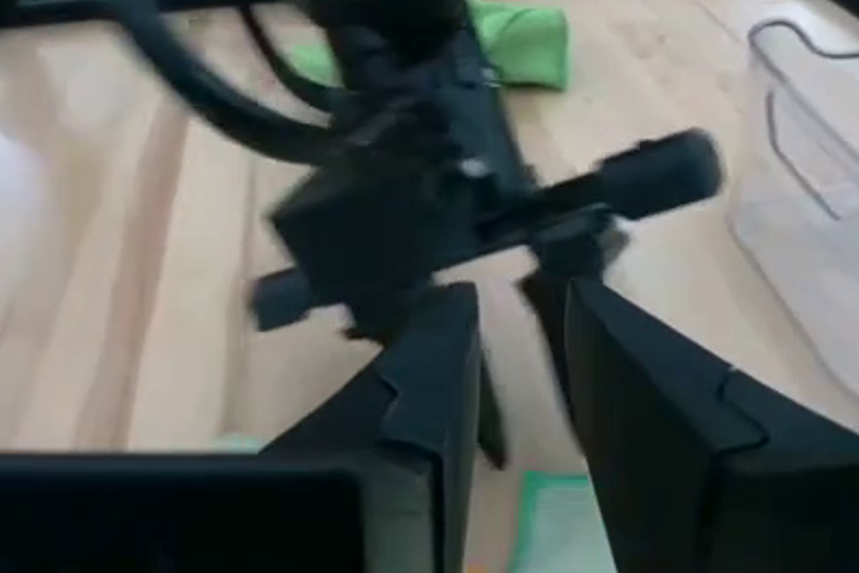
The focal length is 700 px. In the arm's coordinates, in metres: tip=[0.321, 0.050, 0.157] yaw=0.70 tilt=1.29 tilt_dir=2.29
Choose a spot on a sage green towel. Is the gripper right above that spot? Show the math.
Sage green towel: at (523, 31)
Spot straight below the gripper: below the image
Offset right in the image ≈ 0.030 m
Offset up in the image ≈ 0.384 m
Image right, in the arm's axes = (cos(yaw), sin(yaw)) = (cos(0.70), sin(0.70)) = (0.765, 0.644)
Image up, in the arm's axes = (-sin(yaw), cos(yaw)) = (-0.644, 0.765)
Move = offset right × image right + offset up × image up = 0.030 × (0.765, 0.644) + 0.384 × (-0.644, 0.765) = (-0.224, 0.313) m
New position = tip + move = (0.321, 0.050) + (-0.224, 0.313) = (0.097, 0.363) m
Distance to move = √((-0.224)² + 0.313²) = 0.385 m
Lined up (within 0.02 m)? 0.385 ≥ 0.02, so no
